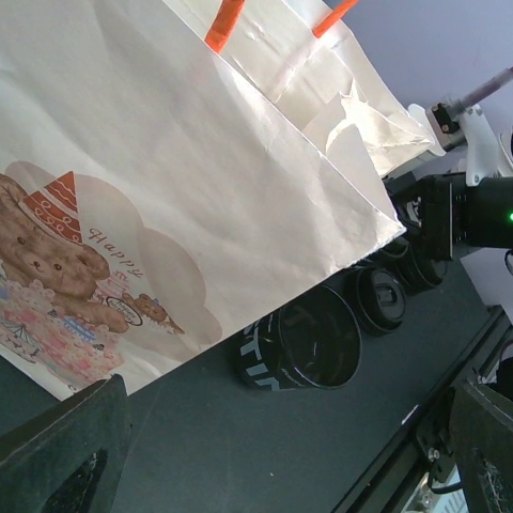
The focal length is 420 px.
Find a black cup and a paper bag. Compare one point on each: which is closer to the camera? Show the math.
Black cup: at (305, 346), depth ≈ 39.3 cm
Paper bag: at (139, 207), depth ≈ 14.7 cm
Depths: 14.7 < 39.3
Closer: paper bag
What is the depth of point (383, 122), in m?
0.16
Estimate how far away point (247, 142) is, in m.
0.12
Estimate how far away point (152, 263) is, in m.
0.16
